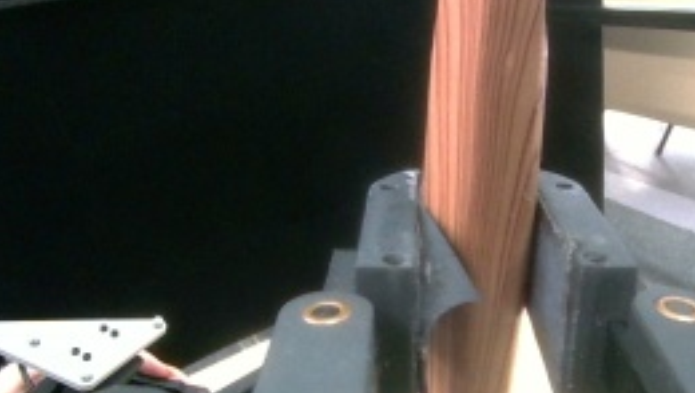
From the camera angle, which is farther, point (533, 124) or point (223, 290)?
point (223, 290)

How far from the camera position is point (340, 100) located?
1290 millimetres

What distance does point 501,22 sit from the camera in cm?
7.6

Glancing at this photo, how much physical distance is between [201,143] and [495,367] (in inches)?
45.74

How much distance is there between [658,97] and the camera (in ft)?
5.030

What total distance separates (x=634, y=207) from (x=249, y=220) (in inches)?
47.44

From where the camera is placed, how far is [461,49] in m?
0.081

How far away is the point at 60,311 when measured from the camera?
120.3 centimetres

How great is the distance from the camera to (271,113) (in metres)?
1.242

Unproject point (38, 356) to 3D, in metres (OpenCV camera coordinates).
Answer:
(-0.157, 0.082, 0.321)

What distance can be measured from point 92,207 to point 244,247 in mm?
306

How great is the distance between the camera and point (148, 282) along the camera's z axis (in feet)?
4.080

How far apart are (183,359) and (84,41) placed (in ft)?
2.231

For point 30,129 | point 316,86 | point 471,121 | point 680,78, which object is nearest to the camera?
point 471,121

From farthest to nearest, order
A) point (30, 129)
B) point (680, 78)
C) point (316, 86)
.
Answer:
1. point (680, 78)
2. point (316, 86)
3. point (30, 129)

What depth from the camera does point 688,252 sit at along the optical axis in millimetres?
1497

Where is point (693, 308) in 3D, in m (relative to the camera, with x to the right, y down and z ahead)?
(0.042, 0.014, 0.067)

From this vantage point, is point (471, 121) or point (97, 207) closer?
point (471, 121)

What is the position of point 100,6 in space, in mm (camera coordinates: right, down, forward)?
(-436, -340, 1082)

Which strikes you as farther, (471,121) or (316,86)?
(316,86)

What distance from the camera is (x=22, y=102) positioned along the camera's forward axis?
3.543ft

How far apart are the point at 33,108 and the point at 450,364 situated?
1.156 metres

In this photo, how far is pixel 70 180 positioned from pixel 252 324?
48.7cm
